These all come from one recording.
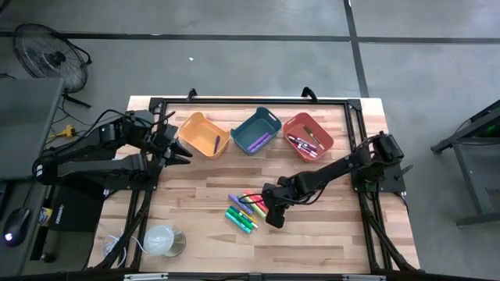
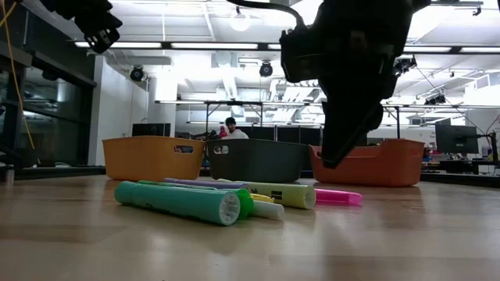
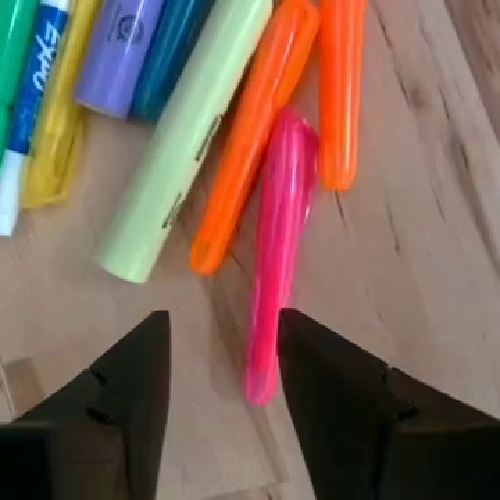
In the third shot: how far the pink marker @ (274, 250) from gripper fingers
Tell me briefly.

Looks like 3.5 centimetres.

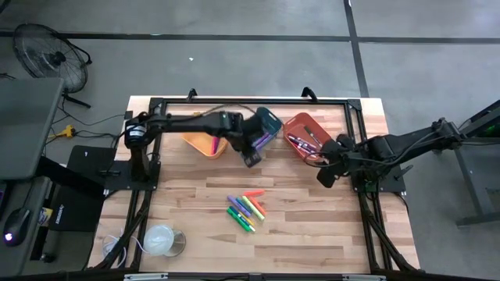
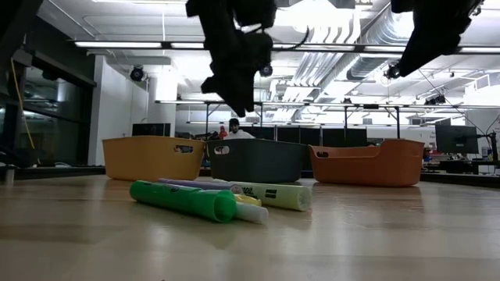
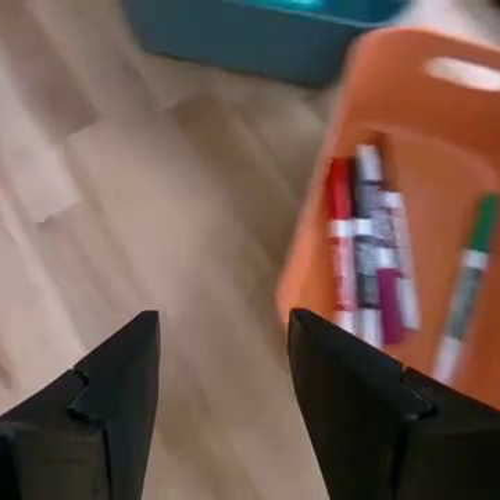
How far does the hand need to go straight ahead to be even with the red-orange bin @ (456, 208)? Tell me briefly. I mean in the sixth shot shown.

Approximately 20.2 centimetres.

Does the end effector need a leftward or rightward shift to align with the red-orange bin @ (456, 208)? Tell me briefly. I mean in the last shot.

Should be right.

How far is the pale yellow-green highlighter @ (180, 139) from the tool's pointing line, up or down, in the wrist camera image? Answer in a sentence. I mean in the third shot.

Moving 4.0 centimetres up aligns it.

